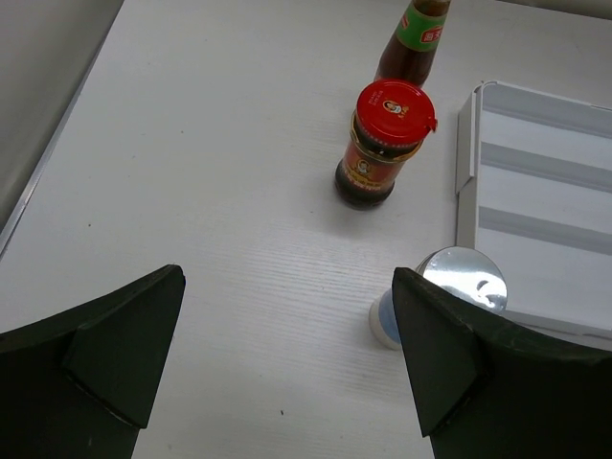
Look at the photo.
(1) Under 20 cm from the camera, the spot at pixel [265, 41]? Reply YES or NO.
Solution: NO
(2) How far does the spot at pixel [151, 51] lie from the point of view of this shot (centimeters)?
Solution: 48.4 cm
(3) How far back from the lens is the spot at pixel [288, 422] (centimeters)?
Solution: 33.9 cm
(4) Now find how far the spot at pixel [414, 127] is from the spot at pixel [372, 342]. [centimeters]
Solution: 20.6 cm
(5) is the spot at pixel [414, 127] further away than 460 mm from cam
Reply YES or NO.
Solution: NO
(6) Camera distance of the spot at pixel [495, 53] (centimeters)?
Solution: 52.9 cm
